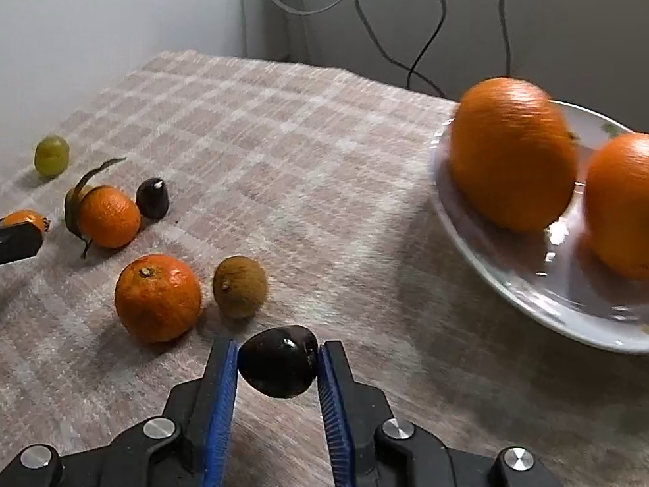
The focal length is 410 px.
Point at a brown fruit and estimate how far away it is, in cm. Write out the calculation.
Pixel: (241, 286)
Opposite edges: (240, 256), (240, 317)
Size in the image = 317 - 256 = 61 px
Real size ~ 2.7 cm
Depth = focal length * real size / size in the image = 410 * 2.7 / 61 = 18.1 cm
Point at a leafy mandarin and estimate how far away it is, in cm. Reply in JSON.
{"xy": [109, 217], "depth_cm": 21.6}
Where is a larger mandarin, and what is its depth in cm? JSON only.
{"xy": [157, 297], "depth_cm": 16.3}
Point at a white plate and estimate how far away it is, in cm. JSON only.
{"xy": [565, 304], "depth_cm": 13.9}
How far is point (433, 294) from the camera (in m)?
0.18
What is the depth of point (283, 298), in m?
0.19
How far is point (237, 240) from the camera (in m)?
0.22
